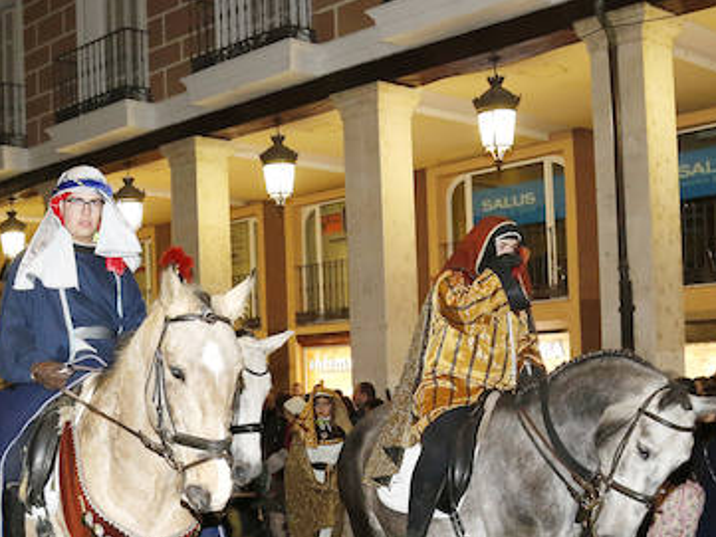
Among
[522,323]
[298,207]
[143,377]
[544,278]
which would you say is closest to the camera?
[143,377]

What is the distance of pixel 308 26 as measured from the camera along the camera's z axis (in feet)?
49.6

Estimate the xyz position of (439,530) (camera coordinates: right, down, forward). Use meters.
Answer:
(0.44, 1.45, 6.01)

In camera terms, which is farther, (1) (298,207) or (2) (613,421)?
(1) (298,207)

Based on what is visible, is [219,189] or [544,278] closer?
[219,189]

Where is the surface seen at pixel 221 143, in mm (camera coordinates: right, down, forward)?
(-2052, -1848, 16164)

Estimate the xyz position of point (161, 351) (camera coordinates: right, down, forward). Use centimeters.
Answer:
(-77, 33, 419)

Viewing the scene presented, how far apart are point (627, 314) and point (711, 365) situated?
6.96 metres

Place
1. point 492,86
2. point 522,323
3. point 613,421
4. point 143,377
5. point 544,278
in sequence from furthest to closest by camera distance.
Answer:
1. point 544,278
2. point 492,86
3. point 522,323
4. point 613,421
5. point 143,377

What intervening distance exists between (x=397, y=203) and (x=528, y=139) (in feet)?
19.9

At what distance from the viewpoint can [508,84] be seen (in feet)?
51.8

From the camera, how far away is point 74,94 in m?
18.2

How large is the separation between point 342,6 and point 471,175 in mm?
6689

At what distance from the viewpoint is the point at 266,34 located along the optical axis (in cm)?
1507

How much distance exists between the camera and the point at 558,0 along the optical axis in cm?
1271

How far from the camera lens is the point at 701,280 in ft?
59.9

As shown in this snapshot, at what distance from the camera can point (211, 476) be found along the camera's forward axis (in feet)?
13.1

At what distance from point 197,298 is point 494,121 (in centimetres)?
847

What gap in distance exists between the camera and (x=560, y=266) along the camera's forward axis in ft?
64.0

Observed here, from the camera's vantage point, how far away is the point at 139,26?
687 inches

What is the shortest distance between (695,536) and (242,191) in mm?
14933

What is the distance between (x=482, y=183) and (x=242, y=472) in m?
16.9

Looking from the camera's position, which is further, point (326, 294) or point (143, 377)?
point (326, 294)
